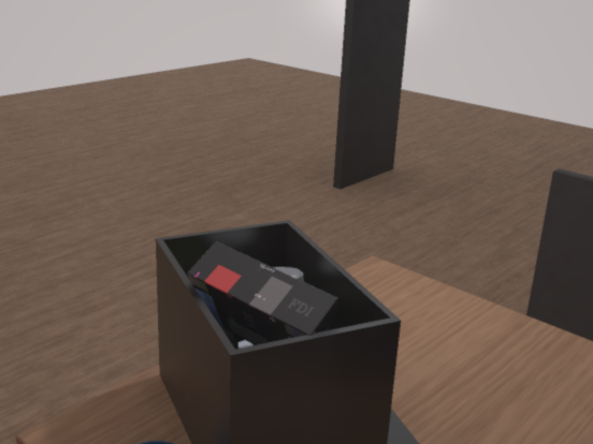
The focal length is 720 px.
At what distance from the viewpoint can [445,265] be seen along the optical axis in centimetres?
290.3

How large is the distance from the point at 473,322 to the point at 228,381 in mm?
623

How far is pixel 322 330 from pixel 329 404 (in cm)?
8.7

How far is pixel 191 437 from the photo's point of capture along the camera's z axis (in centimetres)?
91.8

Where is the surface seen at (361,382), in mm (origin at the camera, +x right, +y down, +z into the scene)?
(72, 180, 813)

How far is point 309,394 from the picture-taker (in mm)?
787

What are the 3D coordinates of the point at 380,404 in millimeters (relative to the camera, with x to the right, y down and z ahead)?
(97, 211, 839)

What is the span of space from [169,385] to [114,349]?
1306mm

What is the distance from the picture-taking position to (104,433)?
3.058ft

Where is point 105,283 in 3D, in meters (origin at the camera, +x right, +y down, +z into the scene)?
(-0.700, 0.228, 2.626)

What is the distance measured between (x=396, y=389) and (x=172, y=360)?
0.328 m

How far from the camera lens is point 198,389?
2.817 feet

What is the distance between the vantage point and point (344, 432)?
831 mm

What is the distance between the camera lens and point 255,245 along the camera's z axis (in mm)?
1033

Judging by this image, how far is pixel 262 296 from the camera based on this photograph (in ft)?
2.642

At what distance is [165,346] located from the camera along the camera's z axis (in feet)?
3.259

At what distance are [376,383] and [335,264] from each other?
0.168m
